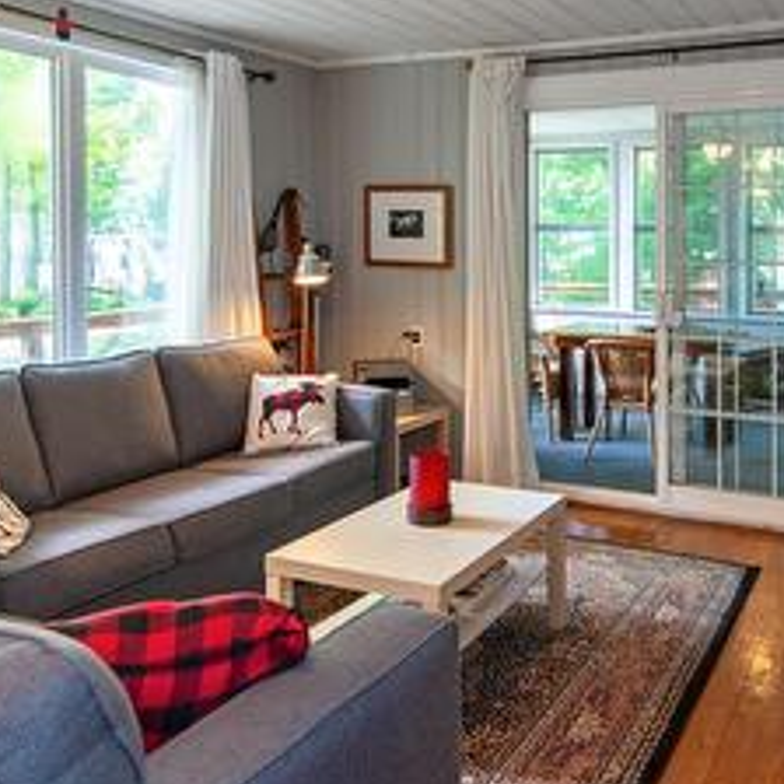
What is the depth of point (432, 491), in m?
3.306
